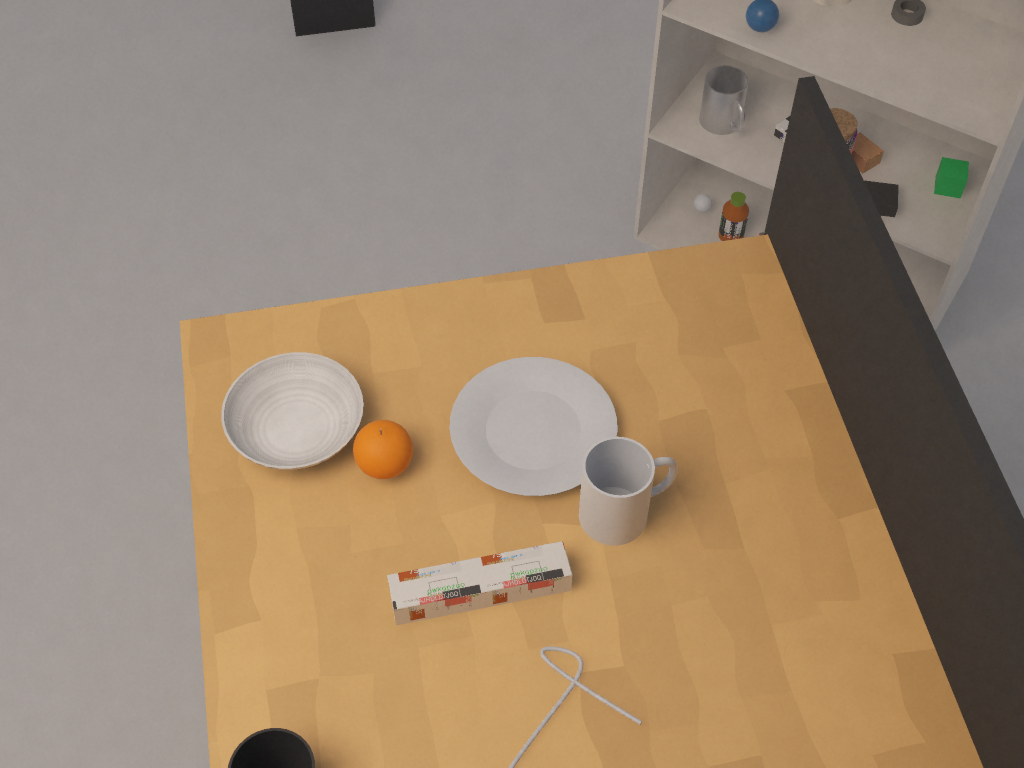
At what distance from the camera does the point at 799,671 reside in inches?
59.76

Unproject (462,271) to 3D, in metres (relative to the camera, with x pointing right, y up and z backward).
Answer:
(-0.103, 0.234, -2.877)

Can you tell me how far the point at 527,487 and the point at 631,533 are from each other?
0.136 meters

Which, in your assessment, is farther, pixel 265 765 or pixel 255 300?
pixel 255 300

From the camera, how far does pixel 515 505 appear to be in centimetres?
164.1

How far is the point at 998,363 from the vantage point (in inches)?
107.87

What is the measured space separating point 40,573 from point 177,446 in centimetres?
33.9

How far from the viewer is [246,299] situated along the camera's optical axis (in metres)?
2.832

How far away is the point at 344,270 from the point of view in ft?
9.441

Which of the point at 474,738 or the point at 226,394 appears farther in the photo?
the point at 226,394

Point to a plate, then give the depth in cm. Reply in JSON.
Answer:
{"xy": [530, 424], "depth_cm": 170.4}

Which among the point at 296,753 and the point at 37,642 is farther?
the point at 37,642

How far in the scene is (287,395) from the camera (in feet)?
5.664

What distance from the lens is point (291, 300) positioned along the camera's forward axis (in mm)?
2830

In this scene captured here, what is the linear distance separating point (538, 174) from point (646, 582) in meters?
1.616

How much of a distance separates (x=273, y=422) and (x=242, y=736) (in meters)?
0.402

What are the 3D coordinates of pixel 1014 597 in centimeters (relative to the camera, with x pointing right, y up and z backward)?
(48.0, -20.4, -132.1)

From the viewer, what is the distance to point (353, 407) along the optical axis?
1693 millimetres
